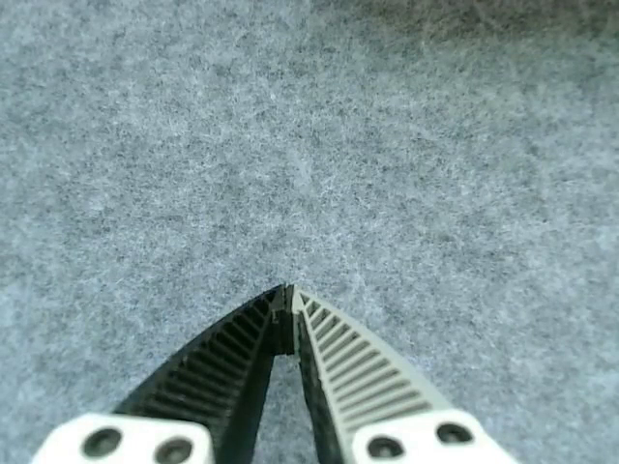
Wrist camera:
> Okay, the point at 411,251 versus the point at 252,364: which one's closer to the camera?
the point at 252,364
> How far is the point at 277,370 from me, looking through this camera? Spell it out.
twelve centimetres
> Camera-to-point at 224,20 range? Spell it out.
thirteen centimetres
> Can you measure the point at 39,33 to the point at 411,251? Spell it out.
thirteen centimetres
> I want to know how far the point at 39,33 is from the camera. Spell it out.
thirteen centimetres
> What's the distance from my viewpoint to the point at 333,269? Spell it out.
twelve centimetres
